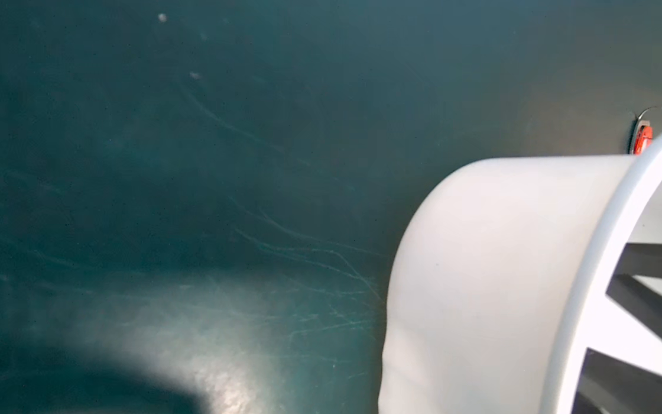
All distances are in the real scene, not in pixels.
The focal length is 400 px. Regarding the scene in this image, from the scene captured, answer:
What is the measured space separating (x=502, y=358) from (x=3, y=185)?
0.09 m

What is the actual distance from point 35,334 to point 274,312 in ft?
0.15

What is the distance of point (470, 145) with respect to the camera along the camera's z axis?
0.433ft

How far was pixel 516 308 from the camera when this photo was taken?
7.6 cm

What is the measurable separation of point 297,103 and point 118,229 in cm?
4.4

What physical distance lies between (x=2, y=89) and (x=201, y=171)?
0.03 m

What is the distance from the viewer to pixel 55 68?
0.07 metres

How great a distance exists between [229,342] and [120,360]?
22 mm

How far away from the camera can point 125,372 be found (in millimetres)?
88

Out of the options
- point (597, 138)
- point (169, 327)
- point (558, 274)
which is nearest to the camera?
point (558, 274)

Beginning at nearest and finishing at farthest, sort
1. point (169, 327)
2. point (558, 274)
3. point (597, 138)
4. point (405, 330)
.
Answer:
point (558, 274) < point (169, 327) < point (405, 330) < point (597, 138)

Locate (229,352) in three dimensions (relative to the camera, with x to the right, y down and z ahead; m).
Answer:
(-0.024, 0.033, 0.099)

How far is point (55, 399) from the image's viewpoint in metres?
0.08

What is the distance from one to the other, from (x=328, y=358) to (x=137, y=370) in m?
0.05

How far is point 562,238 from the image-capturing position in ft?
0.24

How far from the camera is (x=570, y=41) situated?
15.2cm

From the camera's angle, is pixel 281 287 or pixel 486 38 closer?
pixel 281 287

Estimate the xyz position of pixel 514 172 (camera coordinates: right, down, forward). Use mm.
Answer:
(50, -9, 103)

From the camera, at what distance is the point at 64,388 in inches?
3.27

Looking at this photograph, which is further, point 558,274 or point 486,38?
point 486,38

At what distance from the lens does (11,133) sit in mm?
74

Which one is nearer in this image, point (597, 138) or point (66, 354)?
point (66, 354)

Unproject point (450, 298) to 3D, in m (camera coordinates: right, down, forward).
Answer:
(0.030, 0.022, 0.095)
